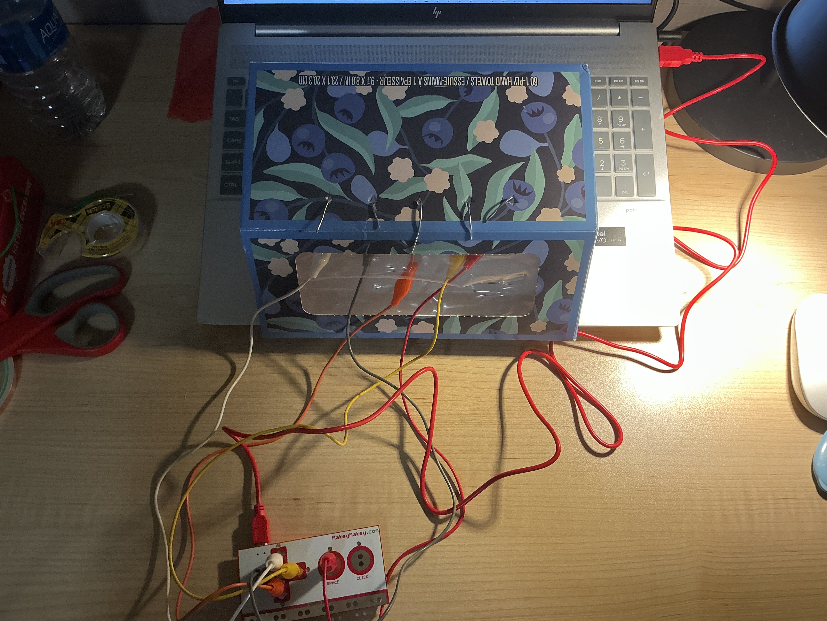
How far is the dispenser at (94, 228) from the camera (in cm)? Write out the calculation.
Opposite edges: (43, 229), (138, 228)
Actual size ≈ 7.7 cm
Apparent size = √((138 − 43)² + (229 − 228)²) = 95 px
Focal length ≈ 670 px
Distance = focal length × actual size ÷ apparent size = 670 × 7.7 ÷ 95 = 54.3 cm
